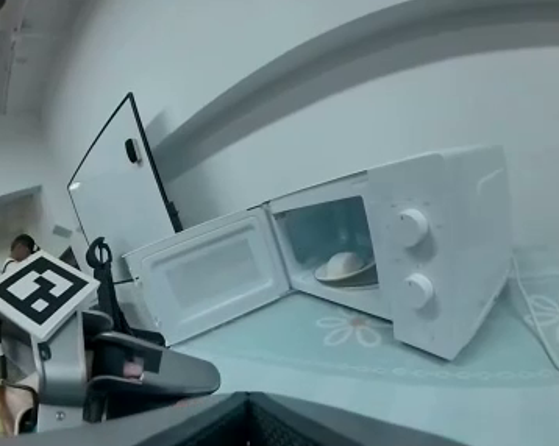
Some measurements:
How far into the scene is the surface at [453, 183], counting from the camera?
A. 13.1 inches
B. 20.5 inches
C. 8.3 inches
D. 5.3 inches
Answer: C.
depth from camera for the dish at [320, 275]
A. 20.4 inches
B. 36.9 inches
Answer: A.
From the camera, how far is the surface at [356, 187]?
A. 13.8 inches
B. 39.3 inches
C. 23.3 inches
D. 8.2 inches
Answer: A.
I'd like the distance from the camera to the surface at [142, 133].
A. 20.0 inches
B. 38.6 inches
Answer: B.
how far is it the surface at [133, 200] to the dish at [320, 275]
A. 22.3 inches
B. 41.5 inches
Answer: B.
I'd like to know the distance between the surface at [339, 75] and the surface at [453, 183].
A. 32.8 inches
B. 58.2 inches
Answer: A.
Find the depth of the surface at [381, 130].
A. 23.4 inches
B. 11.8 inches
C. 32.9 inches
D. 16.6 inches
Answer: C.
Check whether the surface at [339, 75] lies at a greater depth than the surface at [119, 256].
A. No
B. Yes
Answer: A.
